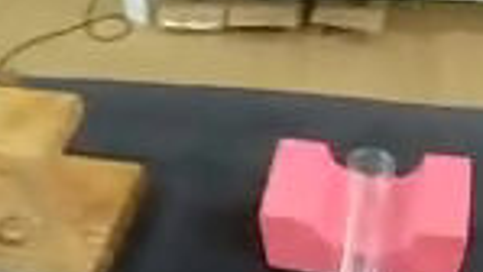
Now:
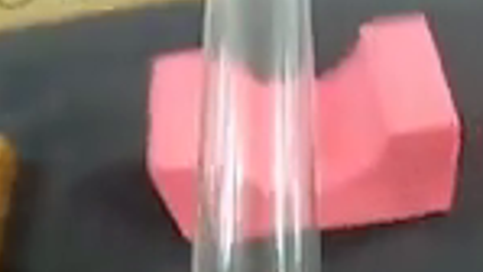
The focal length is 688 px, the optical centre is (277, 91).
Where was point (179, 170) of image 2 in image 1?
[274, 213]
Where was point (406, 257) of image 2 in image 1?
out of view
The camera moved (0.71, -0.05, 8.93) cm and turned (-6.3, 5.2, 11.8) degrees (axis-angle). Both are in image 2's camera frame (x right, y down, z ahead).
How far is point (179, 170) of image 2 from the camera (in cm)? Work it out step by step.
Same point in image 1: (274, 213)
Lens distortion: small
With the camera's turn undone = (274, 213) rotated by (6.3, -5.2, -11.8) degrees = (229, 141)
Disparity in x = 229 - 179 = 50 px
Pixels from centre = 229 - 277 = -48 px
Depth = (focal length * move right - pixels from centre * move ahead) / disparity = (688 * 0.71 - (-48) * 8.93) / 50 = (488.48 - (-428.64)) / 50 = 917.12 / 50 = 18.3 cm
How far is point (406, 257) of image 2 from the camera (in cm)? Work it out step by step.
Same point in image 1: out of view, so can't triangulate
Depth: about 18.9 cm
